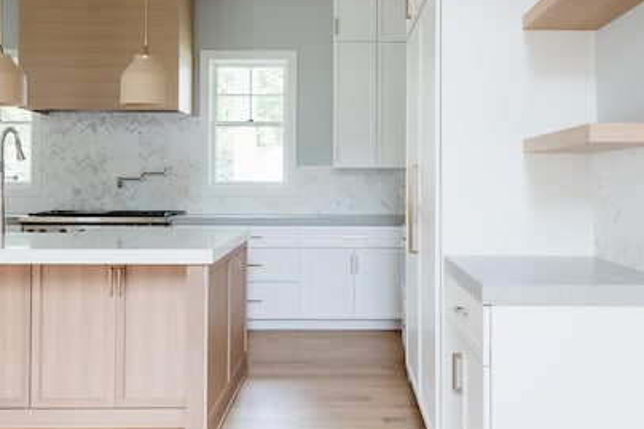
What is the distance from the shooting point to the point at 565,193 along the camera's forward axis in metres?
2.62

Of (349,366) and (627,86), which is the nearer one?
(627,86)

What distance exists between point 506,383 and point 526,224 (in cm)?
83

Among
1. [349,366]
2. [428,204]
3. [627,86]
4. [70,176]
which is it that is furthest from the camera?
[70,176]

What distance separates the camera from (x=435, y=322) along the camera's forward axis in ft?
8.90

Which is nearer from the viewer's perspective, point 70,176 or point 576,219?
point 576,219

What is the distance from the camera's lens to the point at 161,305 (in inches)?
122

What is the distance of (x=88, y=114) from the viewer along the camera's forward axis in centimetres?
559

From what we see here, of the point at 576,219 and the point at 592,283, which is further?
the point at 576,219

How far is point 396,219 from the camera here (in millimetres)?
5398

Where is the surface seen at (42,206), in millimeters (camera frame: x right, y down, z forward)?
(-2234, -65, 5630)

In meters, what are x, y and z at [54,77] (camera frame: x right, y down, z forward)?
(-1.95, -1.00, 5.12)

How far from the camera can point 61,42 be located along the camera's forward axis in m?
5.11

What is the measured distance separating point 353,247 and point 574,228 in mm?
2775

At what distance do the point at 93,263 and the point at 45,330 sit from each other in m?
0.43

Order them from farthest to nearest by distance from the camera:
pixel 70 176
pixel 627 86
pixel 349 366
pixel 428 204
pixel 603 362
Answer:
pixel 70 176, pixel 349 366, pixel 428 204, pixel 627 86, pixel 603 362

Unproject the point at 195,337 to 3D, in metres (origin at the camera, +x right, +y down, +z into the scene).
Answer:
(-0.52, 0.50, 2.92)

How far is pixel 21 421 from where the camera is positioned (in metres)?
3.13

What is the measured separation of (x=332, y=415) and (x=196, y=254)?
1096mm

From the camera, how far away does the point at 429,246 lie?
2.84 meters

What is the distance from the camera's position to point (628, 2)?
2.21m

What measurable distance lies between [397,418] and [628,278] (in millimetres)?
1577

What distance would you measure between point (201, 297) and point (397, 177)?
309cm
